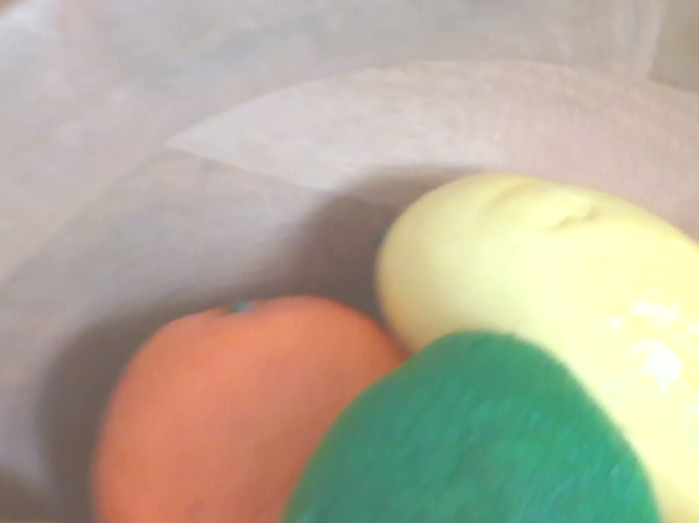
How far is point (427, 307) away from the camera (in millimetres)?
234

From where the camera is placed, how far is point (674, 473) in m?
0.204

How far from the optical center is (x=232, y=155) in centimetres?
25.8

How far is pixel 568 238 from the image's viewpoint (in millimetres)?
223

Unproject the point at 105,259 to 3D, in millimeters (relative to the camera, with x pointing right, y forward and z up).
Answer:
(-55, 262, 0)

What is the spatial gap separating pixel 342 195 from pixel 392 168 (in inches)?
0.52

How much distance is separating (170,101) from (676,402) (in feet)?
0.384

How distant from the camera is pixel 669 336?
0.689 ft

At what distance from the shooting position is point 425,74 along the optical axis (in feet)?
0.816

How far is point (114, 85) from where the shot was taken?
0.238 meters

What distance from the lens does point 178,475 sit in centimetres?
22.6

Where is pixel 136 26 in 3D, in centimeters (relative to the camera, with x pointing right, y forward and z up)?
(-4.2, 23.0, 4.7)

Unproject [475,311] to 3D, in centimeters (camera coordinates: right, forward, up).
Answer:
(2.4, 22.5, -1.0)

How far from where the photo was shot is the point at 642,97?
24.3 centimetres

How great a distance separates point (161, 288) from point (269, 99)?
52mm

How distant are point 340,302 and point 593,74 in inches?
3.11

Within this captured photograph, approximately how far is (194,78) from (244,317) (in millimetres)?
51
